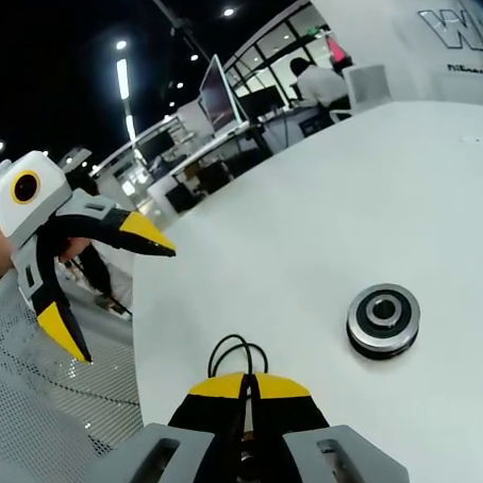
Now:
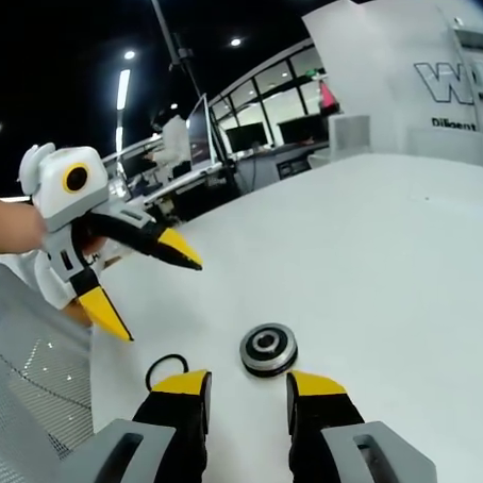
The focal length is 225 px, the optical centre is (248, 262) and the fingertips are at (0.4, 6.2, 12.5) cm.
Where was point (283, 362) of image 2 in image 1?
[405, 340]
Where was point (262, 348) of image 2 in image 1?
[379, 319]
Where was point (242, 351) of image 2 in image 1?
[350, 323]
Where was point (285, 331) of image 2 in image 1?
[405, 296]
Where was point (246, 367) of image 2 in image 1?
[353, 345]
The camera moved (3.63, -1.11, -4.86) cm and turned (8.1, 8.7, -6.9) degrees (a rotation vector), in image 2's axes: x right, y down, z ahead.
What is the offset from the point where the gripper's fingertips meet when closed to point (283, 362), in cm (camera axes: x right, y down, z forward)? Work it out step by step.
Same point in image 1: (405, 340)
Lens distortion: too large to triangulate
Estimated depth ≈ 14.0 cm
Right of the camera ≈ 2.4 cm
Down from the camera ≈ 6.8 cm
Offset = (right, down, depth) − fingertips = (2.4, 6.8, 14.0) − (0.4, 6.2, 12.5) = (2.0, 0.6, 1.5) cm
Would closing now pinch that exact spot? maybe
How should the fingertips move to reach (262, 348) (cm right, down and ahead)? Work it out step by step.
Same point in image 1: (379, 319)
Lens distortion: too large to triangulate
Estimated depth ≈ 15.0 cm
Right of the camera ≈ 1.0 cm
Down from the camera ≈ 6.1 cm
Offset = (right, down, depth) − fingertips = (1.0, 6.1, 15.0) − (0.4, 6.2, 12.5) = (0.6, -0.1, 2.5) cm
Would closing now pinch that exact spot? no
